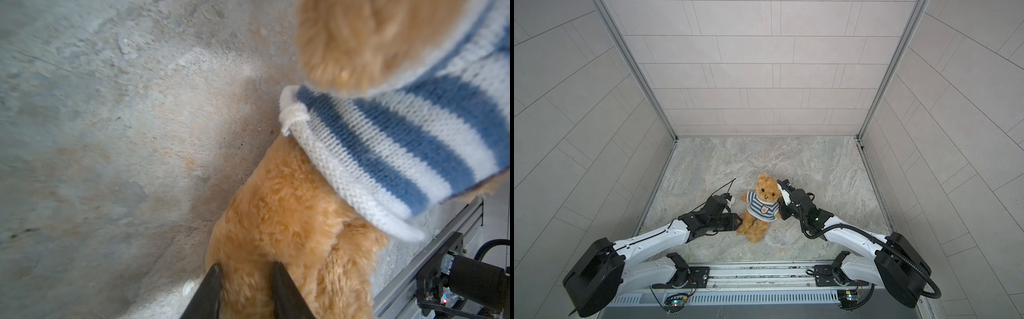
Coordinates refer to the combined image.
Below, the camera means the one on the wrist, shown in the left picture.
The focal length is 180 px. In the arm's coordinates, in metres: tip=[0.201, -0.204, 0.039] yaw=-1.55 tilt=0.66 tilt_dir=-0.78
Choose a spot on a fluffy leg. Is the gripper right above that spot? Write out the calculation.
Fluffy leg: at (290, 221)
Where the gripper would land: (244, 272)
Error right in the picture ≈ 0.012 m
Error up in the picture ≈ 0.029 m
Picture right, in the arm's axes = (cos(yaw), sin(yaw)) = (cos(-1.55), sin(-1.55)) = (0.021, -1.000)
Picture up, in the arm's axes = (-sin(yaw), cos(yaw)) = (1.000, 0.021)
Move = error right · picture right + error up · picture up = 0.012 · (0.021, -1.000) + 0.029 · (1.000, 0.021) = (0.029, -0.011) m
New position = tip + move = (0.201, -0.204) + (0.029, -0.011) = (0.230, -0.215) m
Distance to move = √(0.029² + (-0.011)²) = 0.031 m
Lined up (within 0.02 m)? 0.031 ≥ 0.02, so no
